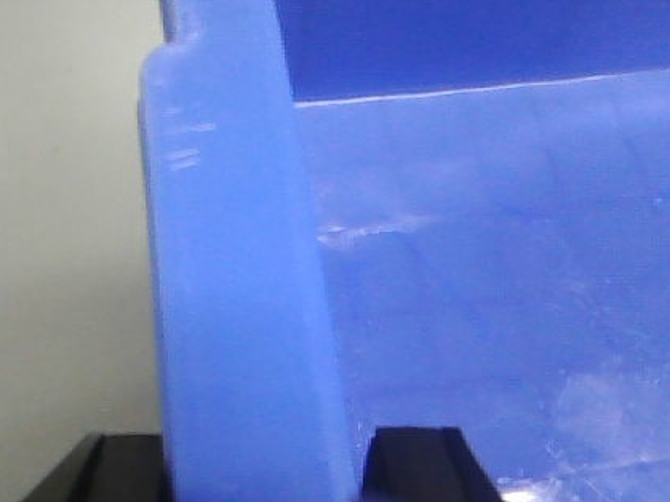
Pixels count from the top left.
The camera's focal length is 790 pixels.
Q: Depth of the surface at (279,355) from the viewer? Report lengths in centimeters. Reply in plain English.
A: Roughly 9.2 cm.
Q: Along the optical axis, what's the offset from the surface at (167,344) to the surface at (358,67)? Report lengths in centimeters. Reply in plain English.
A: Approximately 20.8 cm.
Q: is the surface at (298,414) more distant from the lens than the surface at (651,239)
Reply YES or NO.
A: NO
Q: depth from camera for the surface at (446,469)
Report lengths in centimeters. Reply in plain English.
A: Maybe 9.5 cm.
Q: Give me the range from the camera to the surface at (269,435). Report lengths in centimeters. Reply in plain English.
A: 8.9 cm from the camera.
Q: Between the surface at (298,414) and the surface at (358,67), how far is it? Report lengths in centimeters. Reply in plain English.
A: Looks like 22.7 cm.
